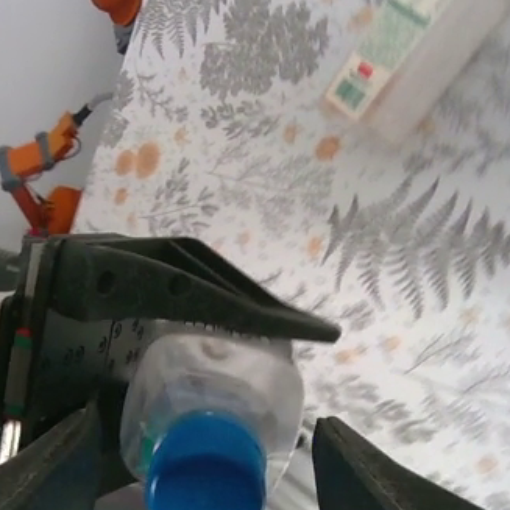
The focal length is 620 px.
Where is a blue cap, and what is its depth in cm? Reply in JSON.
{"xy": [205, 482], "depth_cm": 14.6}
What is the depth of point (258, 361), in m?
0.191
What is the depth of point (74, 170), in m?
0.806
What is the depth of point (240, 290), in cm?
24.8
